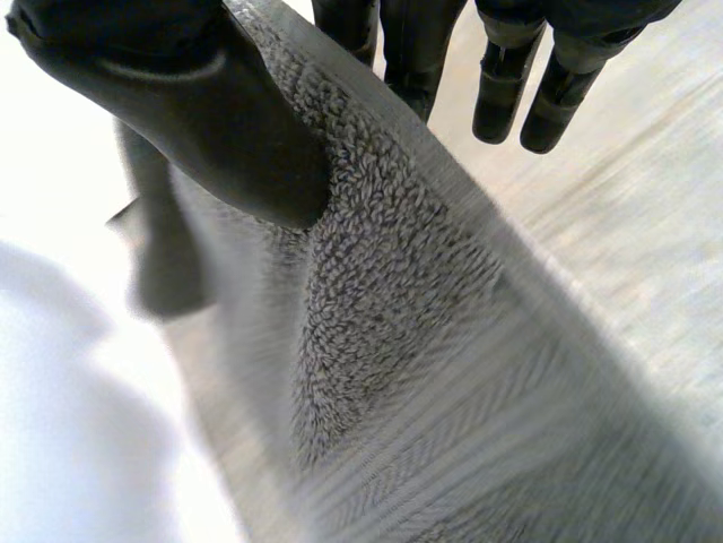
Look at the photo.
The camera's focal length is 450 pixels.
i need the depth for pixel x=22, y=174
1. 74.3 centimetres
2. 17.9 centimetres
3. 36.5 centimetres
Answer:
1
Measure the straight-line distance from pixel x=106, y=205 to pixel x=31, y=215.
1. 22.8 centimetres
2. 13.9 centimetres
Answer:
1
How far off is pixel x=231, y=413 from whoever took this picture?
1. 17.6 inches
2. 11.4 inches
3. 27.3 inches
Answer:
3
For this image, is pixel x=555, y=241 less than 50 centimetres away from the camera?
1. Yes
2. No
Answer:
2
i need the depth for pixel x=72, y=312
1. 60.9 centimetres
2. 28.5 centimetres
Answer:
1
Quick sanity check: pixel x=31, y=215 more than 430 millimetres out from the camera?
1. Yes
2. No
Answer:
1
